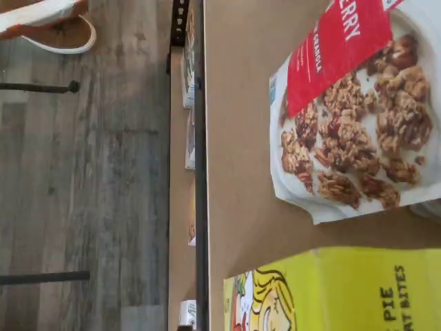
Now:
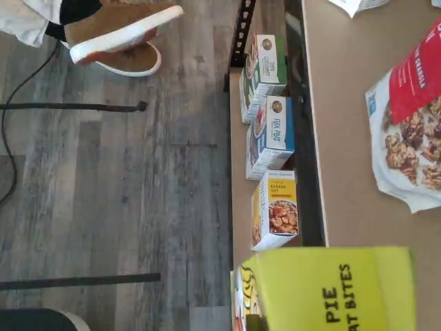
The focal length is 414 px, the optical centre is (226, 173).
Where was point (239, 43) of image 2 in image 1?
[179, 19]
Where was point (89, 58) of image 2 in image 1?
[11, 31]
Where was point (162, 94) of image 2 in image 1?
[98, 74]
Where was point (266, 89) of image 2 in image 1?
hidden
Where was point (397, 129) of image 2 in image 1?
[292, 124]
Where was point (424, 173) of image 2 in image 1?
[320, 180]
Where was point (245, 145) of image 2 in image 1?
[185, 131]
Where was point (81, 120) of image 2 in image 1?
[4, 101]
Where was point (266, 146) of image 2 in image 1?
hidden
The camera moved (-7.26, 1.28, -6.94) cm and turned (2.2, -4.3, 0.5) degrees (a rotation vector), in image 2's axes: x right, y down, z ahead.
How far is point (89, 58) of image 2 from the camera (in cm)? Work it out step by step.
In image 1: (11, 31)
Lens distortion: small
Corrected for the turn = (11, 31) rotated by (-2.2, 4.3, -0.5) degrees = (50, 55)
Shift in x = 50 - 89 = -39 px
Pixels from centre = 50 - 226 = -176 px
Depth = (focal length * move right - pixels from centre * move ahead) / shift = (414 * (-7.26) - (-176) * (-6.94)) / (-39) = (-3005.64 - 1221.44) / (-39) = -4227.08 / (-39) = 108.4 cm
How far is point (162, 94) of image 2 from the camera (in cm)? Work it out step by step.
In image 1: (98, 74)
Lens distortion: small
Corrected for the turn = (98, 74) rotated by (-2.2, 4.3, -0.5) degrees = (131, 93)
Shift in x = 131 - 162 = -31 px
Pixels from centre = 131 - 226 = -95 px
Depth = (focal length * move right - pixels from centre * move ahead) / shift = (414 * (-7.26) - (-95) * (-6.94)) / (-31) = (-3005.64 - 659.3) / (-31) = -3664.94 / (-31) = 118.2 cm
